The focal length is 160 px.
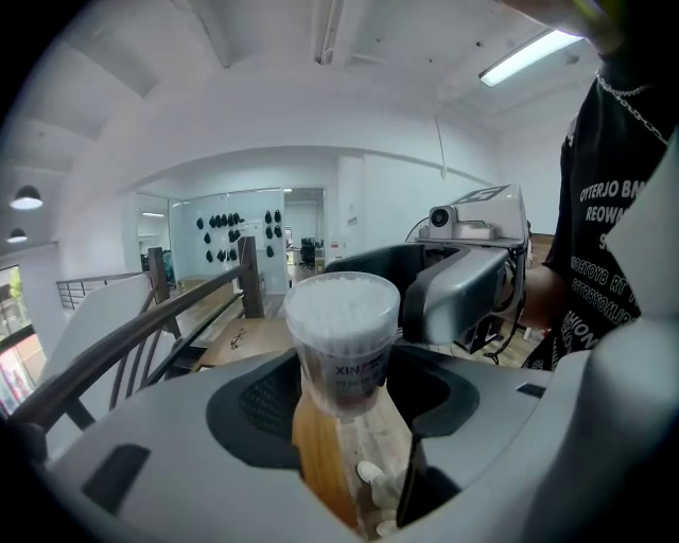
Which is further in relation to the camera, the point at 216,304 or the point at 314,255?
the point at 314,255

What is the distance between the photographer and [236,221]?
301.3 cm

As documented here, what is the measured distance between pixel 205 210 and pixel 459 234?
4323mm

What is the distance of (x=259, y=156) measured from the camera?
1.355 m

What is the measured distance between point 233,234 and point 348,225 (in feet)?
8.287

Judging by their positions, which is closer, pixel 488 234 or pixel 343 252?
pixel 488 234

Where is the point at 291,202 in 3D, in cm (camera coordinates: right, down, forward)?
(-193.2, -267.3, 580.1)

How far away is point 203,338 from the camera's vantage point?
1.774 meters

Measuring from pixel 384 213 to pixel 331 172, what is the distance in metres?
2.267

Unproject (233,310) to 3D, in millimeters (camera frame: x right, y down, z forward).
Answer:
(-2043, 754, 2692)

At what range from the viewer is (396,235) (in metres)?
1.666

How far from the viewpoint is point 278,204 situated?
10.234 feet

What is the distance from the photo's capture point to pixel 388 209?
5.224 ft

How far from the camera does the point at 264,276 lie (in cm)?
336.3

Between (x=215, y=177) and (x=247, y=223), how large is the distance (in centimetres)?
130.9

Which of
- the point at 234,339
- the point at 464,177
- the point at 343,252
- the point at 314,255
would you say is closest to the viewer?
the point at 234,339

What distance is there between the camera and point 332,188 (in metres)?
3.210
